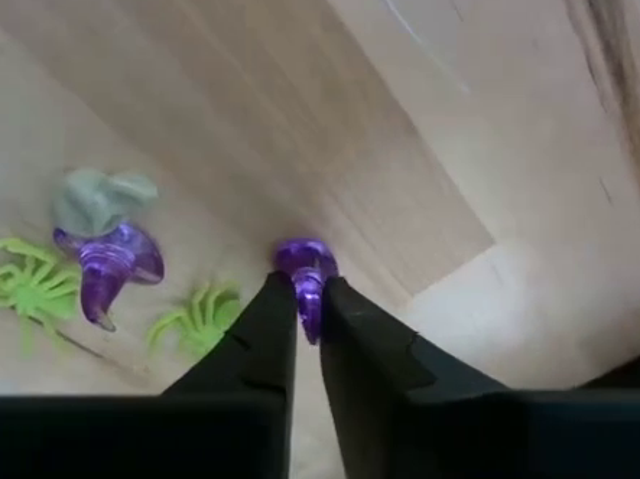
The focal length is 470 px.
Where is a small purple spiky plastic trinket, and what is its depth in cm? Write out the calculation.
Pixel: (119, 257)
Edge pixels: (81, 281), (158, 250)
Apparent size = √((158 − 81)² + (281 − 250)²) = 83 px
Real size ≈ 1.6 cm
Depth = focal length × real size ÷ apparent size = 470 × 1.6 ÷ 83 = 9.1 cm
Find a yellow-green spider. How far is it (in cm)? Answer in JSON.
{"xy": [202, 319], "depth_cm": 11.5}
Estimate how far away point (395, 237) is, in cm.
10.8
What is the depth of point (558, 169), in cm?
10.3
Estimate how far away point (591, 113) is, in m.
0.096
